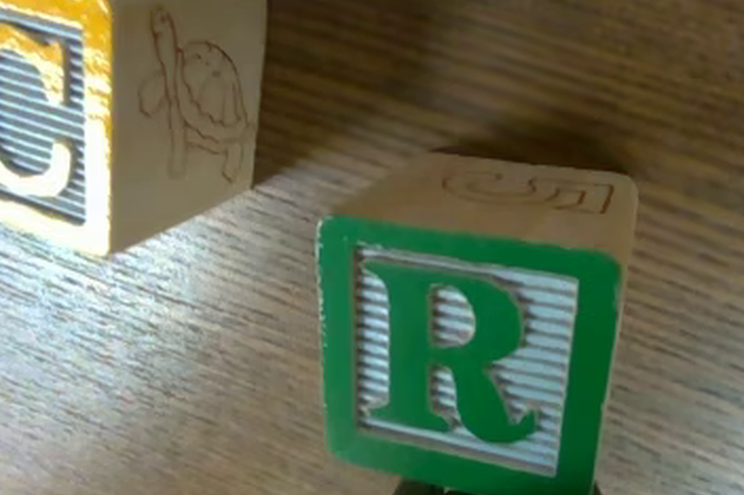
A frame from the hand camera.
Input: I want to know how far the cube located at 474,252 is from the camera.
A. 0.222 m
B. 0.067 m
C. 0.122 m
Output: B. 0.067 m
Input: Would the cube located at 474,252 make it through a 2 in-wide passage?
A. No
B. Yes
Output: B. Yes
